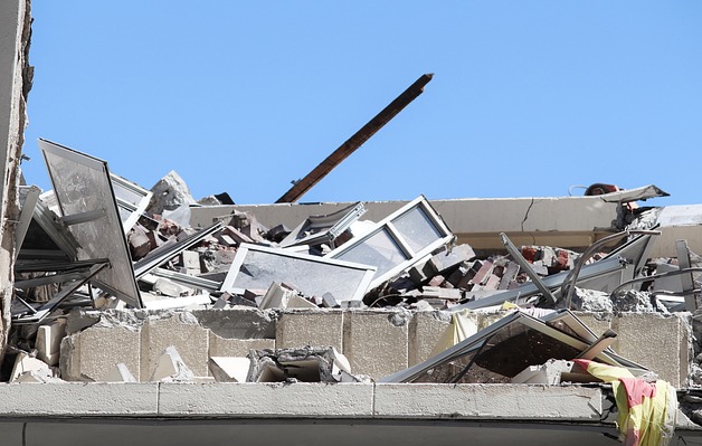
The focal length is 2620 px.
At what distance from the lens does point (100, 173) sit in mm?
17749

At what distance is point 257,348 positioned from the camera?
16343 millimetres

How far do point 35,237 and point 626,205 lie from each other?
568 inches

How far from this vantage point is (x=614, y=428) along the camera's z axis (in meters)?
12.4

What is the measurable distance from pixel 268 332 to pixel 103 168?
1821 mm

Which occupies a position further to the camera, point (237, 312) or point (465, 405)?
point (237, 312)

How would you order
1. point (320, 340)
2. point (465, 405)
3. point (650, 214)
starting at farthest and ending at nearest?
point (650, 214), point (320, 340), point (465, 405)

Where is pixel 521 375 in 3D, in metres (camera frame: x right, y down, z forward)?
(0.89, 0.80, 13.73)

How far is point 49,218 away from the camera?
59.5ft

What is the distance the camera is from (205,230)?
24.4m

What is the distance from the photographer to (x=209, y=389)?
1284 centimetres

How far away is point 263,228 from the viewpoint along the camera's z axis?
28452mm

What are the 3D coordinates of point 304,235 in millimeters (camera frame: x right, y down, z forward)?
(-461, 122, 26093)

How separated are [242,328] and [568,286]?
3220 mm

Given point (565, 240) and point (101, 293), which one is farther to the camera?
point (565, 240)

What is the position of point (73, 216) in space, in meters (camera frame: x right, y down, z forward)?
(-1.94, -0.05, 18.31)

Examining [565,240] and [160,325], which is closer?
[160,325]

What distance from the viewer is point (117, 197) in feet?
82.5

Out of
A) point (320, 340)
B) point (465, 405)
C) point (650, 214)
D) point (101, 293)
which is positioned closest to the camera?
point (465, 405)

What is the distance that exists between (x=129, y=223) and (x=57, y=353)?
290 inches

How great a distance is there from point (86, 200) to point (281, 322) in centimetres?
260

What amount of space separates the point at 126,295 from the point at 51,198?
6551 mm

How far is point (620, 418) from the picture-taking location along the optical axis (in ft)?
40.2
